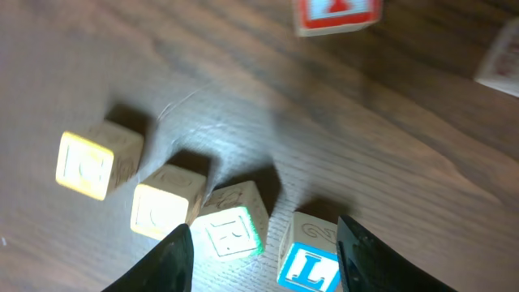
To pick up the fish-picture cube at (233, 218), how wide is it across in cm? A rough figure will do.
4
Now find how far the yellow cube at (100, 151) is from the fish-picture cube at (233, 218). In cm, please. A rough figure will do.
8
